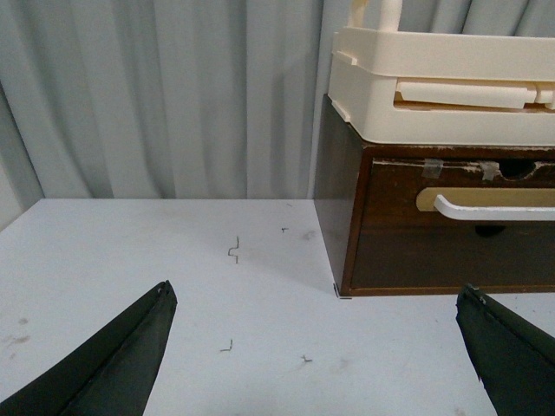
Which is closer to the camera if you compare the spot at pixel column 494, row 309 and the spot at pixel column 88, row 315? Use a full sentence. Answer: Between the spot at pixel column 494, row 309 and the spot at pixel column 88, row 315, the lens is nearest to the spot at pixel column 494, row 309.
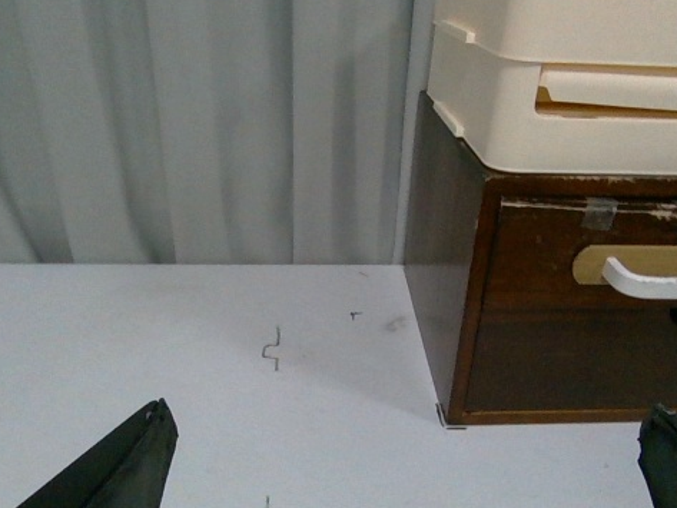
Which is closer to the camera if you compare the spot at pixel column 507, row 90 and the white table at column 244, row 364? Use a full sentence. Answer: Between the spot at pixel column 507, row 90 and the white table at column 244, row 364, the lens is nearest to the spot at pixel column 507, row 90.
